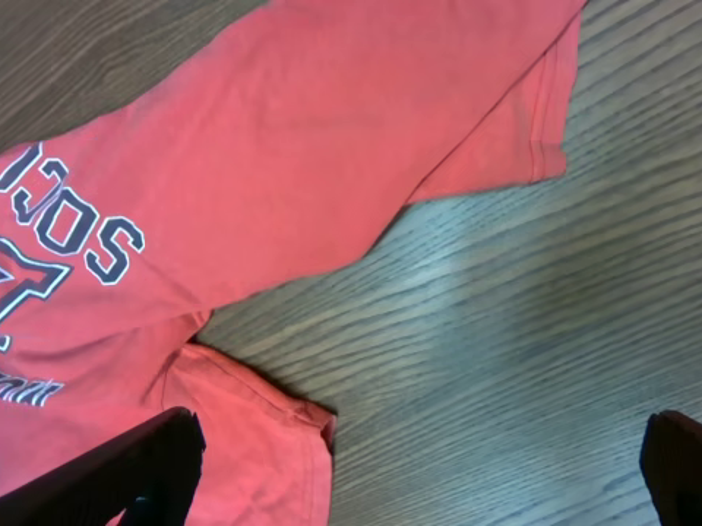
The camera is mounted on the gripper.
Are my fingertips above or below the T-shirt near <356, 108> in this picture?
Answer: In the picture, the fingertips are below the T-shirt near <356, 108>.
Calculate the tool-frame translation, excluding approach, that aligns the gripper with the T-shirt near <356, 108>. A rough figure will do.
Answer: It's 4 centimeters left and 4 centimeters up in the gripper's frame.
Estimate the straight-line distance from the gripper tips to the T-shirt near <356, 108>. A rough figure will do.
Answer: I estimate 23 centimeters.
